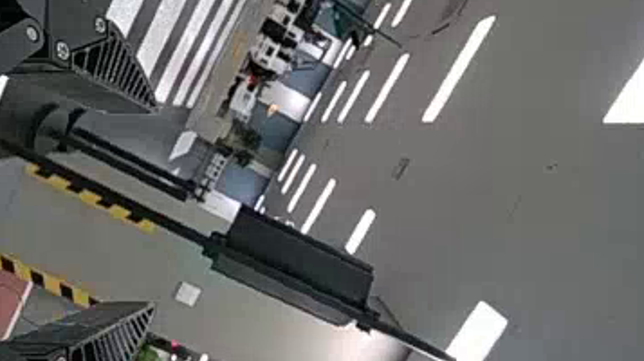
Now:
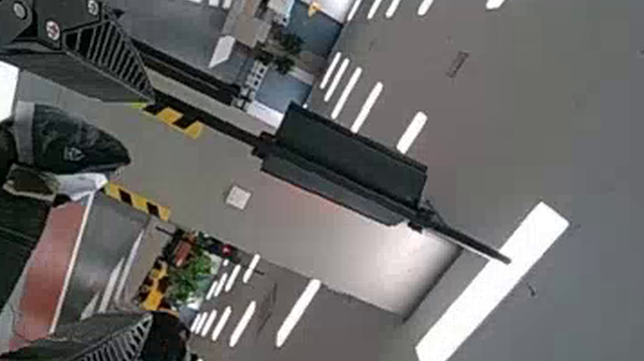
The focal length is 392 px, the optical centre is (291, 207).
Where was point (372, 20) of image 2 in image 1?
[325, 123]
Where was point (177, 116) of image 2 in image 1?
[126, 213]
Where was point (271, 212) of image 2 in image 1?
[221, 309]
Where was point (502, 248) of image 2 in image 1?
[448, 348]
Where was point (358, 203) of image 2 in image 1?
[306, 304]
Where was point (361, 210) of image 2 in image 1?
[310, 310]
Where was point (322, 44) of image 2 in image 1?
[279, 141]
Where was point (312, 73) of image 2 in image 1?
[270, 167]
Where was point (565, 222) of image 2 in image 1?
[504, 321]
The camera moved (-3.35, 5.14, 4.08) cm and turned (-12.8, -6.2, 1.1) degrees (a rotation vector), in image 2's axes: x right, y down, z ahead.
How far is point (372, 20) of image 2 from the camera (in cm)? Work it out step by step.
Match in image 1: (325, 123)
Lens distortion: small
Without the rotation = (325, 123) rotated by (12.8, 6.2, -1.1) degrees = (370, 22)
Disparity in x = 370 - 372 = -2 px, too small to triangulate
Estimated depth ≈ 834.9 cm
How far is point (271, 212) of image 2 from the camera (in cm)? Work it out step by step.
Match in image 1: (221, 309)
Lens distortion: small
Without the rotation = (221, 309) rotated by (12.8, 6.2, -1.1) degrees = (267, 219)
Disparity in y = 219 - 212 = 7 px, too small to triangulate
Estimated depth ≈ 246.0 cm
